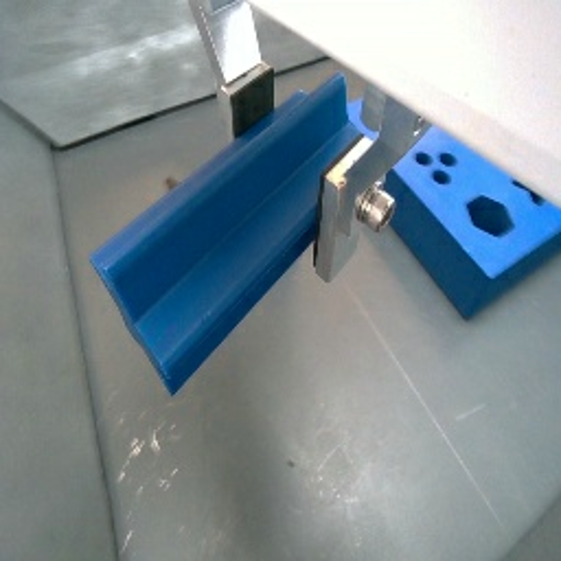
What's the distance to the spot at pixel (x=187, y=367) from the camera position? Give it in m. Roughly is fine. About 0.10 m
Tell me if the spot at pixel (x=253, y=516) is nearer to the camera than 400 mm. Yes
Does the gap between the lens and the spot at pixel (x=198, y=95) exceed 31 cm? Yes
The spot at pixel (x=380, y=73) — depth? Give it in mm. About 66 mm
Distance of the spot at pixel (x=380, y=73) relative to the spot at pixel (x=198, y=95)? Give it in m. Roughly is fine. About 0.49 m
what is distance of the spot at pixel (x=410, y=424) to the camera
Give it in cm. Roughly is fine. About 28 cm
